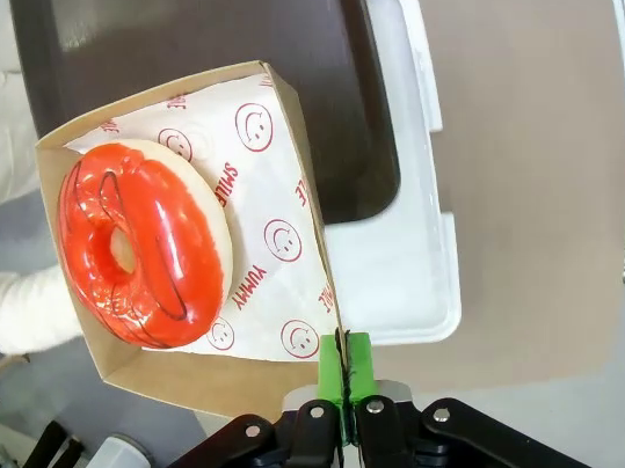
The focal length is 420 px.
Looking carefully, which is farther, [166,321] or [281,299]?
[281,299]

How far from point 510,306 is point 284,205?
0.475 m

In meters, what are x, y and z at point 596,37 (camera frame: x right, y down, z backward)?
(0.326, -0.226, -0.365)

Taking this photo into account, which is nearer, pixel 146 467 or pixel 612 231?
pixel 612 231

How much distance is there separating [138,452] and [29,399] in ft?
4.159

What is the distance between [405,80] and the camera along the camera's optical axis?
0.435 m

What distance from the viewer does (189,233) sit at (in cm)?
14.6

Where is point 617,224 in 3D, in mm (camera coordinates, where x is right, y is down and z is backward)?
(396, -14, -444)

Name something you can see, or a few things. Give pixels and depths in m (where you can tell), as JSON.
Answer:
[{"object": "red donut", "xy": [147, 246], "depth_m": 0.147}, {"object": "cardboard box", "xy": [175, 387]}]

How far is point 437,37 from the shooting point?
0.416 metres

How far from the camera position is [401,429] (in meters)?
0.093

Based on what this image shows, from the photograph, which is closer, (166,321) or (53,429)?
(166,321)

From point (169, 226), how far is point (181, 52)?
0.704ft

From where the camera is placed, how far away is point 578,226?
460mm

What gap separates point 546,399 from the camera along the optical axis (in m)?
1.404

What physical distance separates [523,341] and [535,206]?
0.207m

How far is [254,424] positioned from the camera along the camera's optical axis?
100mm

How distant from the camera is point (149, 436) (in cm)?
248.6
